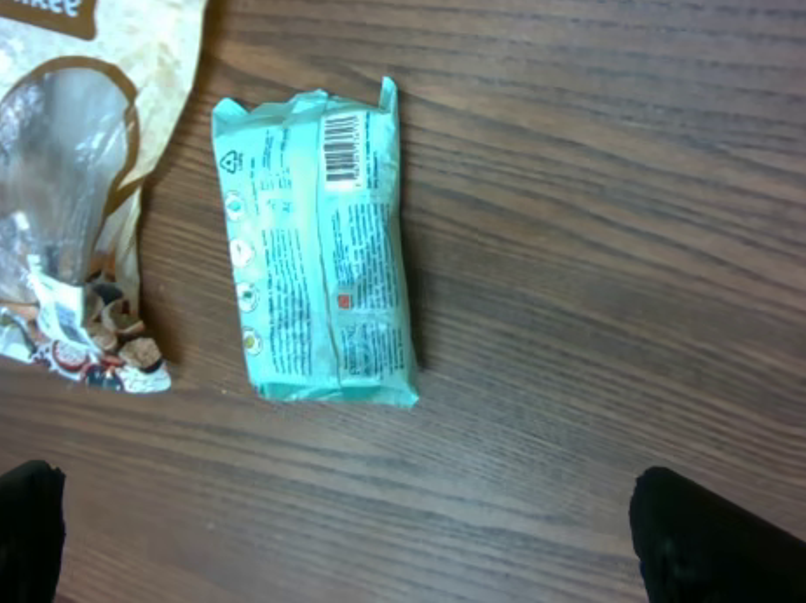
<question>How far across, left or right, is the barcode at <341, 126> from the jaws, in mm?</question>
<answer>left 8 mm</answer>
<question>Next target the green packet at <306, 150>: what gripper-frame move gets the fingertips there, in mm?</question>
<answer>left 21 mm, up 29 mm and forward 143 mm</answer>
<question>What's the camera depth reading for the barcode at <341, 126>, in mm?</question>
<answer>approx. 209 mm</answer>
<question>What is the up/down distance the TCP must travel in the tool frame to align with the barcode at <341, 126>, in mm?</question>
<answer>up 38 mm</answer>
